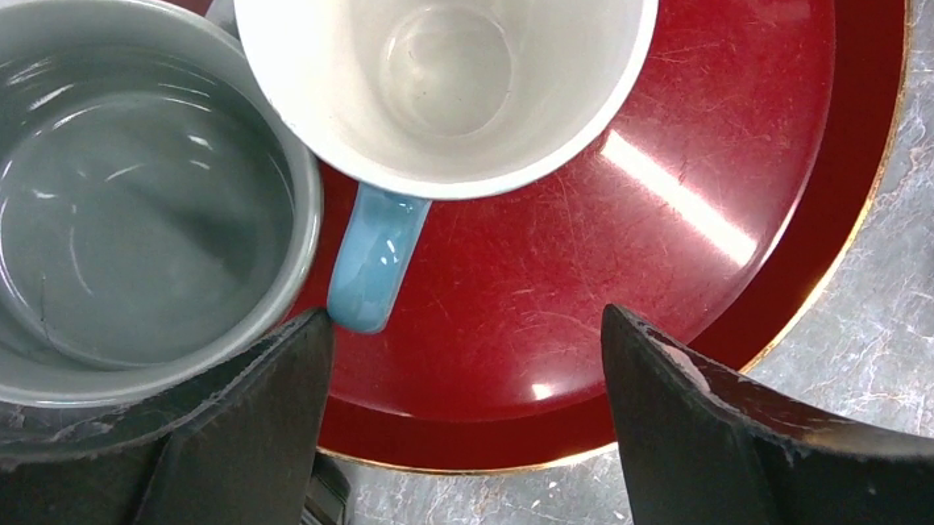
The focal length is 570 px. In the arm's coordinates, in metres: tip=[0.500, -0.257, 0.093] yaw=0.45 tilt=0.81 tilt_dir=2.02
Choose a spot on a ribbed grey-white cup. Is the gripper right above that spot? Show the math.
Ribbed grey-white cup: pixel (178, 216)
Going straight down, the gripper lands at: (467, 280)
Error right in the image: about -0.099 m
Error up in the image: about 0.025 m
Image right, in the arm's axes = (cos(yaw), sin(yaw)) = (cos(0.45), sin(0.45)) = (0.900, 0.435)
Image up, in the arm's axes = (-sin(yaw), cos(yaw)) = (-0.435, 0.900)
Move = error right * image right + error up * image up = -0.099 * (0.900, 0.435) + 0.025 * (-0.435, 0.900) = (-0.100, -0.021) m
New position = tip + move = (0.500, -0.257) + (-0.100, -0.021) = (0.400, -0.278) m
Length of the move = sqrt((-0.100)^2 + (-0.021)^2) = 0.102 m
Lined up (within 0.02 m)? 0.102 >= 0.02, so no
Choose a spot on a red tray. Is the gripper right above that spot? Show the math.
Red tray: pixel (659, 229)
Going straight down, the gripper lands at: (467, 280)
Error right in the image: about 0.076 m
Error up in the image: about 0.019 m
Image right, in the arm's axes = (cos(yaw), sin(yaw)) = (cos(0.45), sin(0.45)) = (0.900, 0.435)
Image up, in the arm's axes = (-sin(yaw), cos(yaw)) = (-0.435, 0.900)
Move = error right * image right + error up * image up = 0.076 * (0.900, 0.435) + 0.019 * (-0.435, 0.900) = (0.060, 0.050) m
New position = tip + move = (0.500, -0.257) + (0.060, 0.050) = (0.560, -0.207) m
Length of the move = sqrt(0.060^2 + 0.050^2) = 0.078 m
Lined up (within 0.02 m)? 0.078 >= 0.02, so no
